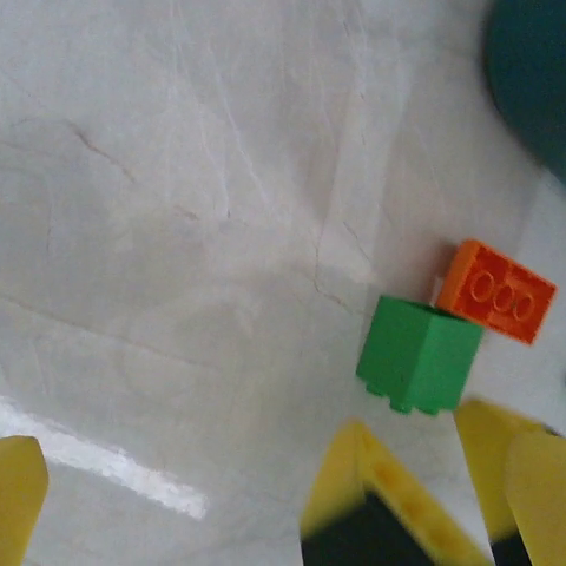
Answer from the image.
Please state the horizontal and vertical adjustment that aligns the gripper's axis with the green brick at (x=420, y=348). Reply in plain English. It's 5.8 centimeters to the right and 2.9 centimeters down in the gripper's frame.
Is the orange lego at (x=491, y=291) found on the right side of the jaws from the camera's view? Yes.
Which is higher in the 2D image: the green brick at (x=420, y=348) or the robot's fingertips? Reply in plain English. In the 2D image, the green brick at (x=420, y=348) appears higher than the robot's fingertips.
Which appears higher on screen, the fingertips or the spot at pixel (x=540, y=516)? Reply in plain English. The fingertips are higher in the photo.
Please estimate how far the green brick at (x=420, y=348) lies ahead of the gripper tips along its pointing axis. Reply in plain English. Around 8.3 centimeters to go.
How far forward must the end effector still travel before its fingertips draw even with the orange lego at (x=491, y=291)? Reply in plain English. About 11.0 centimeters, forward only.
